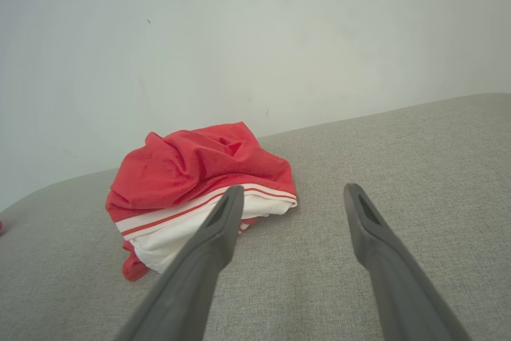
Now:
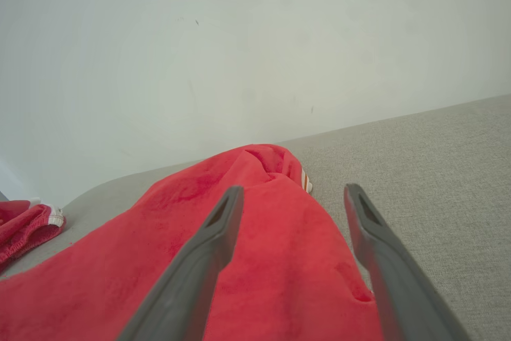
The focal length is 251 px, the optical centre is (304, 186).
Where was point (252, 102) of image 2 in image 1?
[207, 103]
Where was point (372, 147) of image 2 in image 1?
[316, 146]
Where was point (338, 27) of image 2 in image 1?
[289, 34]
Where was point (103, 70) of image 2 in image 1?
[46, 67]
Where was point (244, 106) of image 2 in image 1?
[198, 107]
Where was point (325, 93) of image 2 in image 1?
[279, 96]
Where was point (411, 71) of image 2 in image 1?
[358, 78]
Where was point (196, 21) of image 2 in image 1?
[147, 21]
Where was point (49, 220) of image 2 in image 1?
out of view
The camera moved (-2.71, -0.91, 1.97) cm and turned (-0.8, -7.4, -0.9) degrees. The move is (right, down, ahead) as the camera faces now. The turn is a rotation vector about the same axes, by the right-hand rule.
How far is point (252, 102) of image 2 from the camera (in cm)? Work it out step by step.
Match in image 1: (207, 103)
Lens distortion: small
Corrected for the turn = (207, 103) rotated by (0.8, 7.4, 0.9) degrees = (244, 101)
Disparity in x = 244 - 252 = -8 px, too small to triangulate
Depth ≈ 60.6 cm
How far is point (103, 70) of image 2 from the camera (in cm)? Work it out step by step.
Match in image 1: (46, 67)
Lens distortion: too large to triangulate
Depth ≈ 62.0 cm
